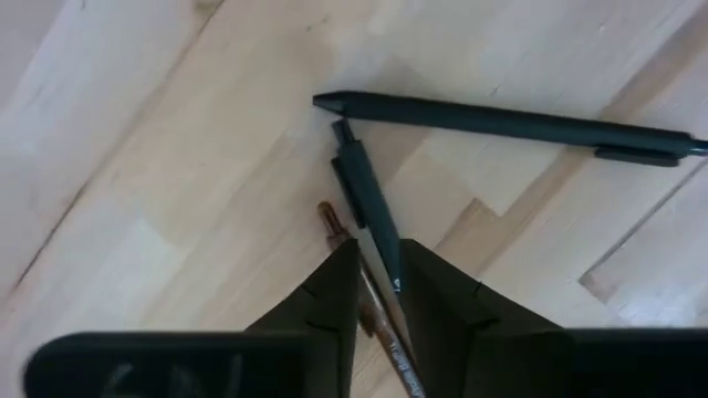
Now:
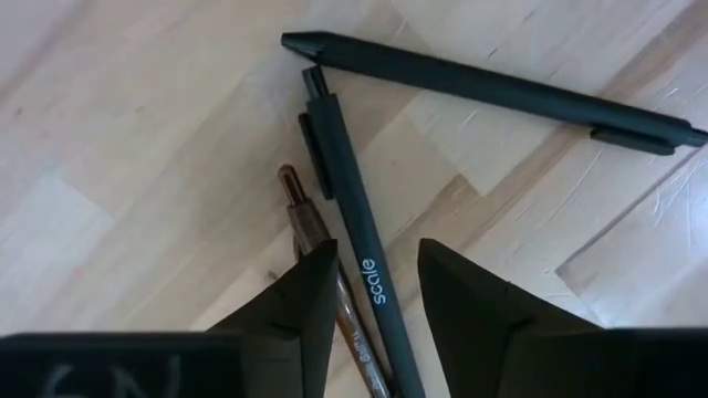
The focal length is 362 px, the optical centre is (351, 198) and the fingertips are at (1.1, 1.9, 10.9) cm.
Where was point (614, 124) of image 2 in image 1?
[616, 143]
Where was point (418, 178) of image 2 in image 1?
[439, 204]
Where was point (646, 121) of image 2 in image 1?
[647, 137]
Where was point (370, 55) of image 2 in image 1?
[385, 106]
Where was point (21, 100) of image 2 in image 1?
[115, 167]
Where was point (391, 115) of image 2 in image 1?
[409, 152]
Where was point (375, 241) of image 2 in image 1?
[399, 261]
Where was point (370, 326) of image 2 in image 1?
[405, 338]
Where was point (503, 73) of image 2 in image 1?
[504, 108]
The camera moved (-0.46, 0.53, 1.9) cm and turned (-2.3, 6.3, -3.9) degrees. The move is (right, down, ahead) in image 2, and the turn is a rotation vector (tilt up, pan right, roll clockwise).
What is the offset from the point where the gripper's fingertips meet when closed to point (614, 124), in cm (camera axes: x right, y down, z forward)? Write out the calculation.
In image 1: (616, 143)
Lens distortion: small
With the camera's turn undone = (616, 143) rotated by (2.3, -6.3, 3.9) degrees = (564, 148)
Parallax in x = 564 - 614 = -50 px
Pixels from centre = 564 - 351 = 213 px
Depth = (focal length * move right - pixels from centre * move ahead) / parallax = (362 * (-0.46) - 213 * 1.9) / (-50) = (-166.52 - 404.7) / (-50) = -571.22 / (-50) = 11.4 cm
Right of the camera = (x - centre x) * depth / focal length = (614 - 351) * 11.4 / 362 = 8.3 cm
Down from the camera = (y - centre y) * depth / focal length = (124 - 198) * 11.4 / 362 = -2.3 cm
From the fingertips = (right, down, depth) - fingertips = (8.3, -2.3, 11.4) - (1.1, 1.9, 10.9) = (7.2, -4.2, 0.5) cm
Would closing now pinch that exact spot? no
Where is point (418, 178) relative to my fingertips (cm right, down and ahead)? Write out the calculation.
In image 1: (439, 204)
Lens distortion: small
With the camera's turn undone = (439, 204) rotated by (2.3, -6.3, 3.9) degrees = (398, 194)
Parallax in x = 398 - 418 = -20 px
Pixels from centre = 398 - 351 = 47 px
Depth = (focal length * move right - pixels from centre * move ahead) / parallax = (362 * (-0.46) - 47 * 1.9) / (-20) = (-166.52 - 89.3) / (-20) = -255.82 / (-20) = 12.8 cm
Right of the camera = (x - centre x) * depth / focal length = (418 - 351) * 12.8 / 362 = 2.4 cm
Down from the camera = (y - centre y) * depth / focal length = (178 - 198) * 12.8 / 362 = -0.7 cm
From the fingertips = (right, down, depth) - fingertips = (2.4, -0.7, 12.8) - (1.1, 1.9, 10.9) = (1.3, -2.6, 1.9) cm
Would closing now pinch that exact spot? no
